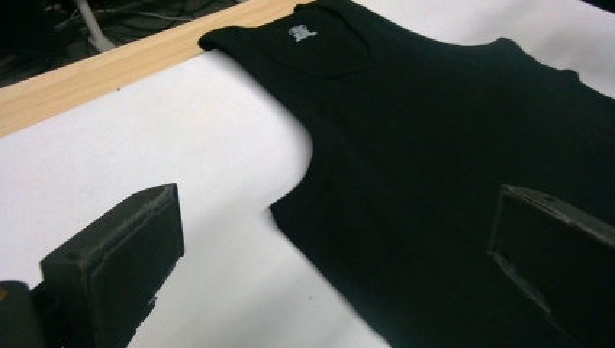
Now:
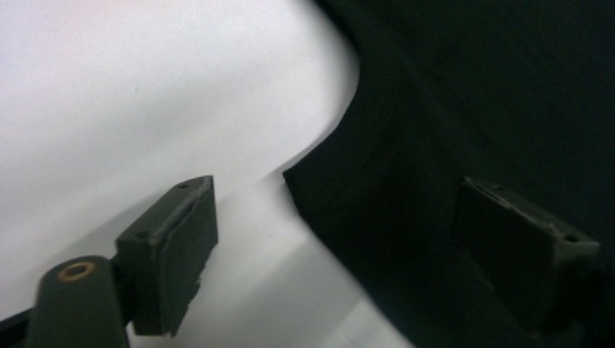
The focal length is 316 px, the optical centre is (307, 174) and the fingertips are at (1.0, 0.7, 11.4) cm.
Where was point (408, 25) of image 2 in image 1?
[346, 119]
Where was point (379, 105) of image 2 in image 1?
[324, 168]
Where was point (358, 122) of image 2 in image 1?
[312, 178]
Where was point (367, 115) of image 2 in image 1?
[317, 174]
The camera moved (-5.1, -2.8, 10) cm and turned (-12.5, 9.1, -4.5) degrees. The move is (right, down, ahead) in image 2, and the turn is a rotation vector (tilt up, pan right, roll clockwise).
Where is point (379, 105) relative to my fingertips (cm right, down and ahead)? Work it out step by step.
Same point in image 1: (324, 168)
Lens distortion: small
With the camera's turn undone = (324, 168) rotated by (12.5, -9.1, 4.5) degrees = (277, 97)
Disparity in x = 277 - 379 = -102 px
Pixels from centre = 277 - 307 = -30 px
Depth = (focal length * move right - pixels from centre * move ahead) / disparity = (316 * (-5.1) - (-30) * 10) / (-102) = (-1611.6 - (-300)) / (-102) = -1311.6 / (-102) = 12.9 cm
Right of the camera = (x - centre x) * depth / focal length = (379 - 307) * 12.9 / 316 = 2.9 cm
Down from the camera = (y - centre y) * depth / focal length = (105 - 174) * 12.9 / 316 = -2.8 cm
From the fingertips = (right, down, depth) - fingertips = (2.9, -2.8, 12.9) - (1.0, 0.7, 11.4) = (1.9, -3.5, 1.5) cm
Between the fingers? no
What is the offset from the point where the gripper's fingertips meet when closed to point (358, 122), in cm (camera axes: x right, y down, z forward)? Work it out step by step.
Same point in image 1: (312, 178)
Lens distortion: small
With the camera's turn undone = (312, 178) rotated by (12.5, -9.1, 4.5) degrees = (263, 106)
Disparity in x = 263 - 358 = -95 px
Pixels from centre = 263 - 307 = -44 px
Depth = (focal length * move right - pixels from centre * move ahead) / disparity = (316 * (-5.1) - (-44) * 10) / (-95) = (-1611.6 - (-440)) / (-95) = -1171.6 / (-95) = 12.3 cm
Right of the camera = (x - centre x) * depth / focal length = (358 - 307) * 12.3 / 316 = 2.0 cm
Down from the camera = (y - centre y) * depth / focal length = (122 - 174) * 12.3 / 316 = -2.0 cm
From the fingertips = (right, down, depth) - fingertips = (2.0, -2.0, 12.3) - (1.0, 0.7, 11.4) = (1.0, -2.7, 0.9) cm
Between the fingers? no
